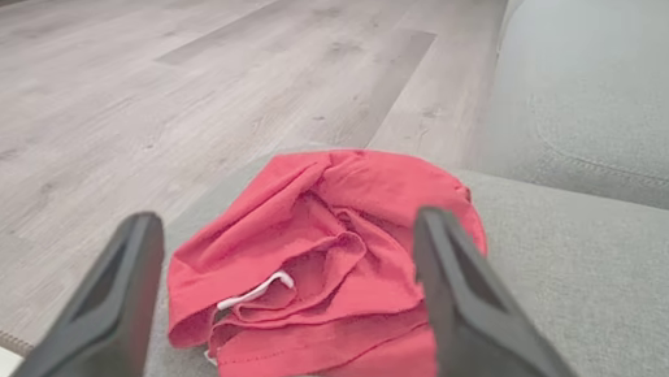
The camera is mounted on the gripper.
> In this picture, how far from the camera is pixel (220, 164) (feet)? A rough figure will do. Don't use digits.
four feet
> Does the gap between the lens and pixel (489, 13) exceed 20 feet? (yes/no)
no
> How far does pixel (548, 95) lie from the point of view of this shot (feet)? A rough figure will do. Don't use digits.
three feet
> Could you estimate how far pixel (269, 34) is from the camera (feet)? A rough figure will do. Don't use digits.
seven feet
